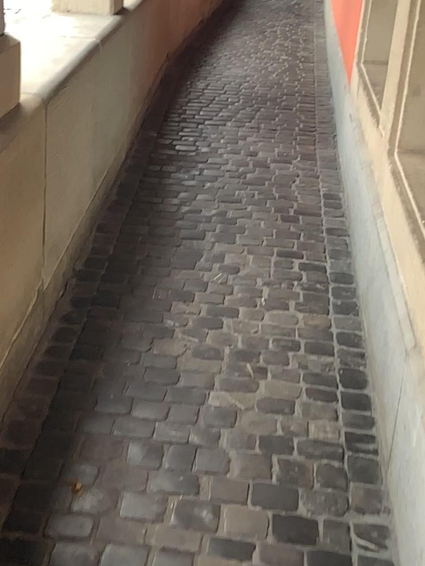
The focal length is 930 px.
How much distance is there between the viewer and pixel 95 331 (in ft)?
9.19

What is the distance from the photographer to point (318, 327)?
292 cm

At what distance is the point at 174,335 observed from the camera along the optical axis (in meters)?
2.81

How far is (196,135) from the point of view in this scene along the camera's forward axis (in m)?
4.71

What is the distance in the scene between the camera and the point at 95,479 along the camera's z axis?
2.15 m

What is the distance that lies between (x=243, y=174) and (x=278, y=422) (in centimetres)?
196

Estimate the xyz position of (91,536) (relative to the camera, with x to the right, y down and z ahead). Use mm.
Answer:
(-255, 527, 1976)

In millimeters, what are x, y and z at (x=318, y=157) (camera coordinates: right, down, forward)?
(506, -606, 4450)

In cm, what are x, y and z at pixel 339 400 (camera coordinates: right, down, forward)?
(34, 31, 254)

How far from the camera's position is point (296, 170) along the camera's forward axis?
4265mm

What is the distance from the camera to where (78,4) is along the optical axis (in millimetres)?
3722

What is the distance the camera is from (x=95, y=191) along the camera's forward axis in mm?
3743

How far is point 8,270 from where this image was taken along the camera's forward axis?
2.38 m
